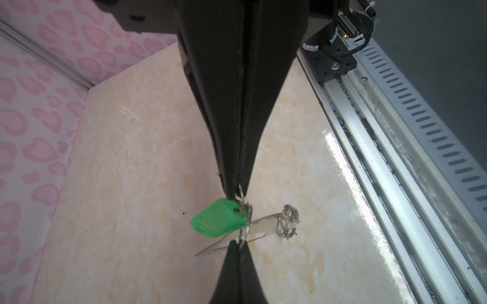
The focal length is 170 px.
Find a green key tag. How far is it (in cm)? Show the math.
Pixel: (220, 217)
Opposite edges: (209, 205), (228, 231)
Apparent size = √((228 - 209)² + (231 - 205)²) = 32 px
Physical size ≈ 1.8 cm
Distance = focal length × physical size / apparent size = 170 × 1.8 / 32 = 9.6 cm
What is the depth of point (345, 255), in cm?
22.7
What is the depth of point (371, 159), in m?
0.258
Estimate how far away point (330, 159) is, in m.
0.277
